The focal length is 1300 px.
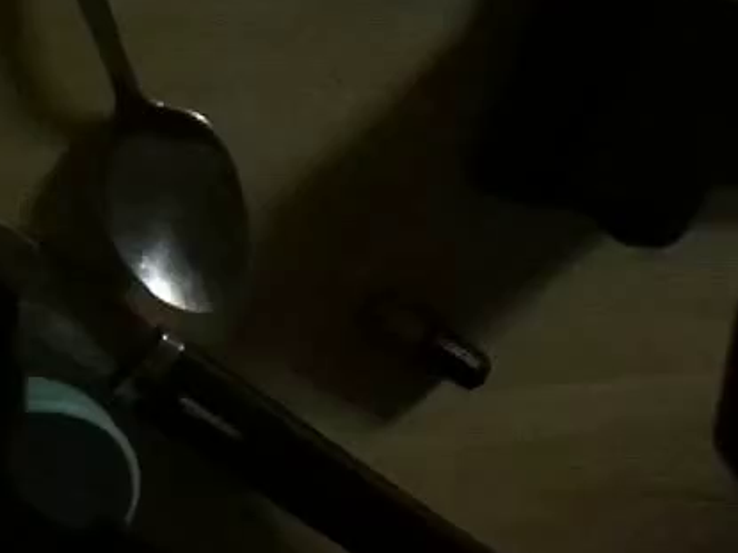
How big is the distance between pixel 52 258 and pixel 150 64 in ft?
0.216

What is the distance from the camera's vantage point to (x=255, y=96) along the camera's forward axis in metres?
0.377

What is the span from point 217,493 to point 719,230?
0.197m

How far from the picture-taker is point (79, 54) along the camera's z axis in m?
0.346

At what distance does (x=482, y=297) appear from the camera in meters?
0.456

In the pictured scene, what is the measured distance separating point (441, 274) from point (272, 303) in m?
0.059

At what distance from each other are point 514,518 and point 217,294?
0.192 m

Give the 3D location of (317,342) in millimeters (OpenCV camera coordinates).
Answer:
(-18, 22, 437)

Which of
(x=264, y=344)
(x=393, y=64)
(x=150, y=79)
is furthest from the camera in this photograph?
(x=264, y=344)

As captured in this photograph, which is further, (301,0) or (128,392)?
(128,392)

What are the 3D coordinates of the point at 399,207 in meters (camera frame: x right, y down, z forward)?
(0.008, -0.022, 0.420)

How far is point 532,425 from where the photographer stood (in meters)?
0.500

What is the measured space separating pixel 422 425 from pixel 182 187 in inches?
6.00

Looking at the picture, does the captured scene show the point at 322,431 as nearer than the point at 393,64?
No

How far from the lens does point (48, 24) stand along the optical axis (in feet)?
1.108

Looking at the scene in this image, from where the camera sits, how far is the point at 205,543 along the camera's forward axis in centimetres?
46.6

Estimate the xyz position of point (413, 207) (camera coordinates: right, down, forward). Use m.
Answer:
(0.013, -0.022, 0.423)

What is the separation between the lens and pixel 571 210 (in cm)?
45.2

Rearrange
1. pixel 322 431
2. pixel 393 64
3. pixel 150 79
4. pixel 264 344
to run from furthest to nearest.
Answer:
pixel 322 431
pixel 264 344
pixel 393 64
pixel 150 79

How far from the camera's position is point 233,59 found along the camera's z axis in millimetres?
366

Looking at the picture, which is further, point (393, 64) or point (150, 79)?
point (393, 64)

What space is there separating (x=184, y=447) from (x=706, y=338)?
200 mm

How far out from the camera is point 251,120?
1.247ft
